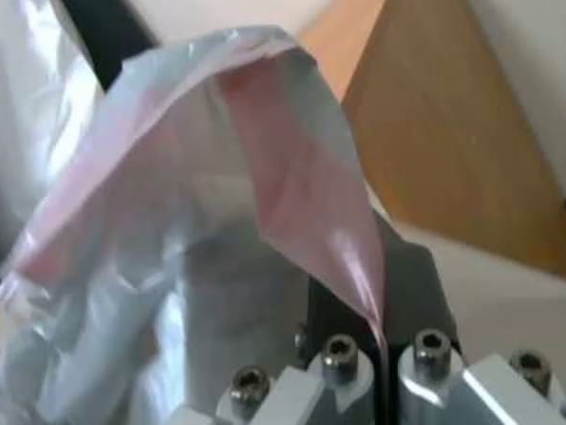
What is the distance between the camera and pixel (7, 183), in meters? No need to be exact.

0.74 m

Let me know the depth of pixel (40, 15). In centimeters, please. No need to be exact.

74 cm

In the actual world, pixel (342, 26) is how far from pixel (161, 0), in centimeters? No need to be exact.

41 cm

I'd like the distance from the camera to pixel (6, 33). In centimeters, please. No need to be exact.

73 cm

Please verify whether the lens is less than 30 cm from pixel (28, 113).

No

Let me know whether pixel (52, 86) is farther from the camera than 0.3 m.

Yes

